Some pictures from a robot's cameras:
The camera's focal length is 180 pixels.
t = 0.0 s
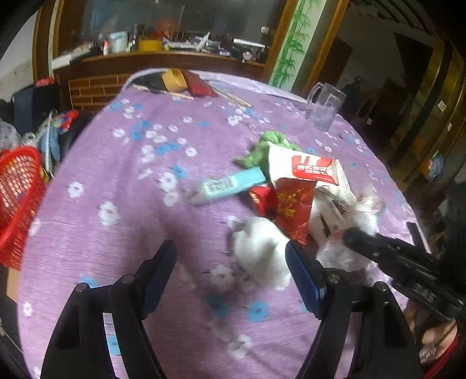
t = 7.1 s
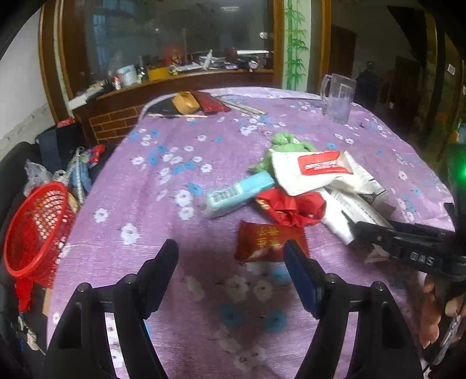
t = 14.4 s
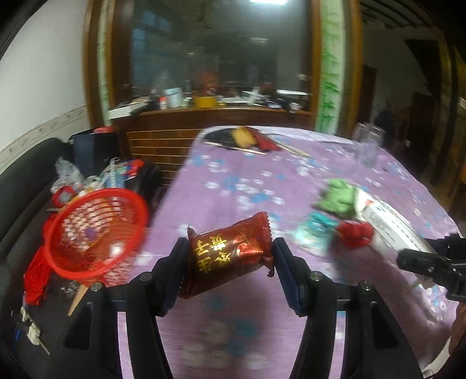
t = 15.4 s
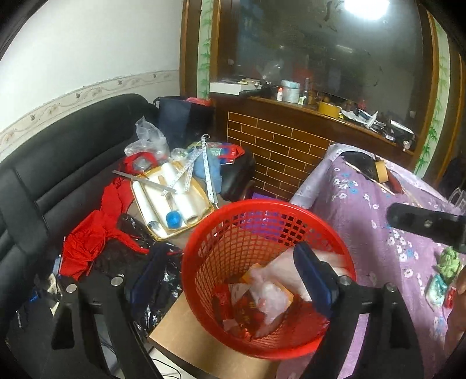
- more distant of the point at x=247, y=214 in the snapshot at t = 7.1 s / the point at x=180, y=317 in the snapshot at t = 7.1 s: The point at x=247, y=214 in the snapshot at t = 7.1 s.
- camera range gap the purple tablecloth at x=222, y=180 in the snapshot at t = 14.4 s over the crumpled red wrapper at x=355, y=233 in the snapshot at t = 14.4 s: 0.174 metres.
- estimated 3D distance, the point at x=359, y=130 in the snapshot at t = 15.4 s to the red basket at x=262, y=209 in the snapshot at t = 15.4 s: 0.740 metres.
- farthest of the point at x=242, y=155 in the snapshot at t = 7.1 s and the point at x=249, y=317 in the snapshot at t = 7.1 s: The point at x=242, y=155 in the snapshot at t = 7.1 s.
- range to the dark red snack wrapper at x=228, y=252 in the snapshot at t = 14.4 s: 0.102 metres.
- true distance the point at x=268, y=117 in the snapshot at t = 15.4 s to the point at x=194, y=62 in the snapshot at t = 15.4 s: 0.679 metres.
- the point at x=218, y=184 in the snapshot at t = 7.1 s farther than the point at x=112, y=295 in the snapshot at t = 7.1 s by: 0.198 metres.
